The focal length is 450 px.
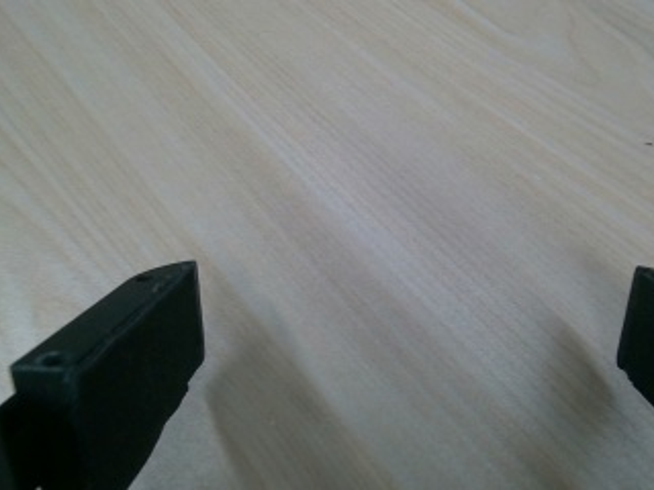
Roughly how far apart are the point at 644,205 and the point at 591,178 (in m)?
0.016

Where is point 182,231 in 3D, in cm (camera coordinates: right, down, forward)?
(-3.8, -0.4, 12.2)

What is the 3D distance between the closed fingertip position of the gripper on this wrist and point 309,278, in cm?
2.3

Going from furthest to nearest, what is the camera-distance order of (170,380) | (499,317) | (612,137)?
(612,137)
(499,317)
(170,380)

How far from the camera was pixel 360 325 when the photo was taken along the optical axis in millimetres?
108

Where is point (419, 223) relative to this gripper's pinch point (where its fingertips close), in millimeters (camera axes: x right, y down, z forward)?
(7, -12, 7)

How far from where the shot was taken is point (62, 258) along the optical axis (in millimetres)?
122

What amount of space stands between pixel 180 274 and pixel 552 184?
10.0 cm

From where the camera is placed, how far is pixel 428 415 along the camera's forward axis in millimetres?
98

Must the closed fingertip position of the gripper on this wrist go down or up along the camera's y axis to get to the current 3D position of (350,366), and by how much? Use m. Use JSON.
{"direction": "down", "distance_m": 0.022}

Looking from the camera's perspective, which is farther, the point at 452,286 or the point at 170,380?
the point at 452,286

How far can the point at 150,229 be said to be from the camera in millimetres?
123

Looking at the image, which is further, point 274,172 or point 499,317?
point 274,172

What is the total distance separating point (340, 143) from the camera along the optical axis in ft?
0.430

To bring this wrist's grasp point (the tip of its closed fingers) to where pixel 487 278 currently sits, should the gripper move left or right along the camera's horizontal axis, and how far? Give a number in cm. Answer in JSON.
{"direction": "right", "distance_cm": 2.2}

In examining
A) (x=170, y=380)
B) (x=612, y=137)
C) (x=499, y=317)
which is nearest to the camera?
(x=170, y=380)

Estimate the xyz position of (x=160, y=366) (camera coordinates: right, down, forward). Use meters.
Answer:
(-0.026, 0.019, 0.073)

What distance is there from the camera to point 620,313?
4.08 inches

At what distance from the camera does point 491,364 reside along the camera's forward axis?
0.101 meters

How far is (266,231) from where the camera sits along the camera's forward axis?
0.121 metres

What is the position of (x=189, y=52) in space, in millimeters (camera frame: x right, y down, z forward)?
(-45, -64, 151)

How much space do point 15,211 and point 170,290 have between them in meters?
0.081

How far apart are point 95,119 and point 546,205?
136 millimetres

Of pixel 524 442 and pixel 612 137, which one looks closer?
pixel 524 442

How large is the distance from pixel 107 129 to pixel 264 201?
5.6 cm

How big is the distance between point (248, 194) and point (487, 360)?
0.076 meters

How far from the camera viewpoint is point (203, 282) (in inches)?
4.55
